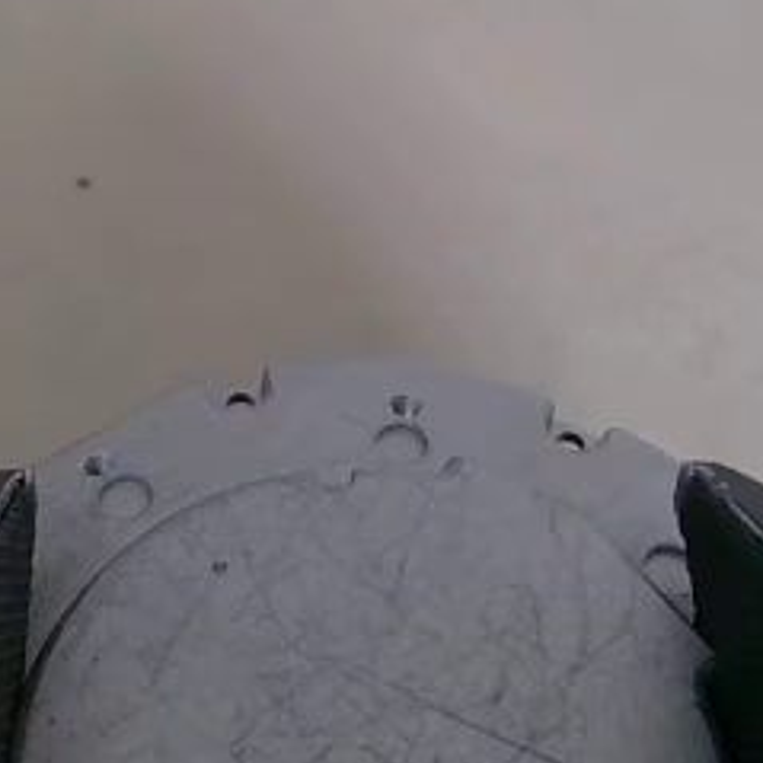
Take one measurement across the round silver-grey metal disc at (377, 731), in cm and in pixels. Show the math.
Real span ≈ 4.8 cm
Edge pixels: (27, 731), (703, 731)
Apparent span = 703 - 27 = 676 px
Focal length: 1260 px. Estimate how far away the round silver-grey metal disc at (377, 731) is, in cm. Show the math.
Depth = focal length · real span / apparent span = 1260 · 4.8 / 676 = 8.9 cm
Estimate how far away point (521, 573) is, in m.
0.096
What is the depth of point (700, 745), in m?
0.088
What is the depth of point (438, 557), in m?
0.097
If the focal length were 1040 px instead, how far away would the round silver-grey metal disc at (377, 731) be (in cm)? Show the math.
Depth = focal length · real span / apparent span = 1040 · 4.8 / 676 = 7.4 cm
